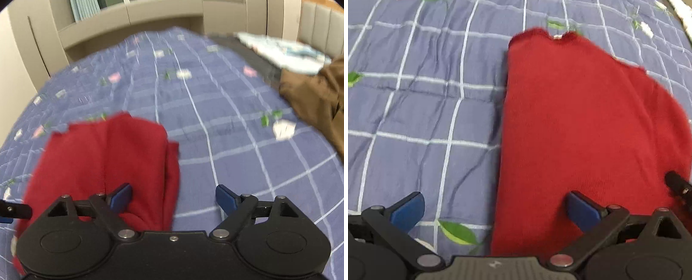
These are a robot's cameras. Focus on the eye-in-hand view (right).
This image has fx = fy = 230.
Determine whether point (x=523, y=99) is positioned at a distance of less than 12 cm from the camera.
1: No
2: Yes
1

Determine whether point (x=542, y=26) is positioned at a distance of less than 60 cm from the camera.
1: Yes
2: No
1

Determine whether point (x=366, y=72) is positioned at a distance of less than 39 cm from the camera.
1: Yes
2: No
1

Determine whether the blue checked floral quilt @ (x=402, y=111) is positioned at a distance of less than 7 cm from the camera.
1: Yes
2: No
2

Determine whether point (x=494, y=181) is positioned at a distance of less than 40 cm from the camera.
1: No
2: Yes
2

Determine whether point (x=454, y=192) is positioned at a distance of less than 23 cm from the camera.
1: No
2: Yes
2

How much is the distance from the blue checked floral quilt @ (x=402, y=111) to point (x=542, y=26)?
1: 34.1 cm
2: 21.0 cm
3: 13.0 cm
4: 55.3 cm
2

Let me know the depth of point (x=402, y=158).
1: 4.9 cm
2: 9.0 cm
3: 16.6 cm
3

